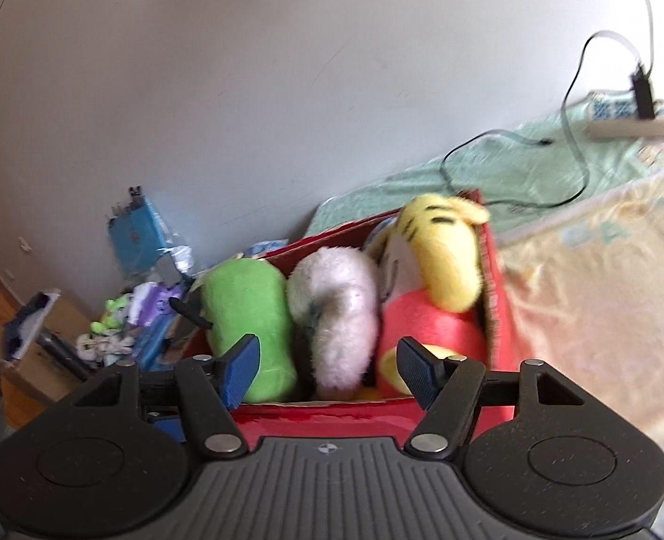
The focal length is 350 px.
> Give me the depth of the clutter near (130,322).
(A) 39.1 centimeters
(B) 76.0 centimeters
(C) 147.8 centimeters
(B)
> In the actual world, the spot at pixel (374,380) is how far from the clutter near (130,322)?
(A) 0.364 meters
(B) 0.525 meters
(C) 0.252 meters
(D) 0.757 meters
(D)
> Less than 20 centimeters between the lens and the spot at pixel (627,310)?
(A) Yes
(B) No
(B)
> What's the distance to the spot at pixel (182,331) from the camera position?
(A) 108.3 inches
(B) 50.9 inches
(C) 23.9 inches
(C)
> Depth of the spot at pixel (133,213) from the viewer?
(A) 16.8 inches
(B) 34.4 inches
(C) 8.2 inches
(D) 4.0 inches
(B)
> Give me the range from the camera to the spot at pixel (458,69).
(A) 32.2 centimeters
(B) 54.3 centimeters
(B)
